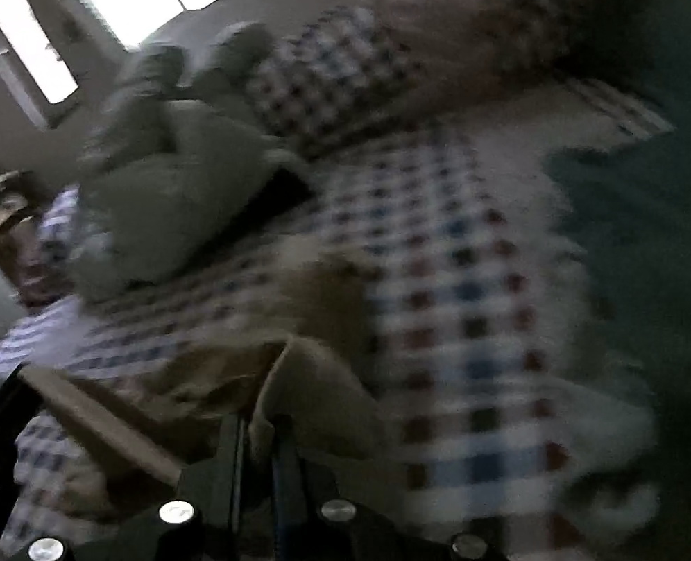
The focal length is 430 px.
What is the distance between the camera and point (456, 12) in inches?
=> It's roughly 26.1in from the lens.
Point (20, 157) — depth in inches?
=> Estimated at 55.4in.
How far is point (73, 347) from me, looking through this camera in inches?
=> Maybe 26.2in.
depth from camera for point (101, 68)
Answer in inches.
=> About 44.6in.
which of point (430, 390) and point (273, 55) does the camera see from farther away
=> The more distant is point (273, 55).
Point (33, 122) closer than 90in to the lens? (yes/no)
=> Yes.
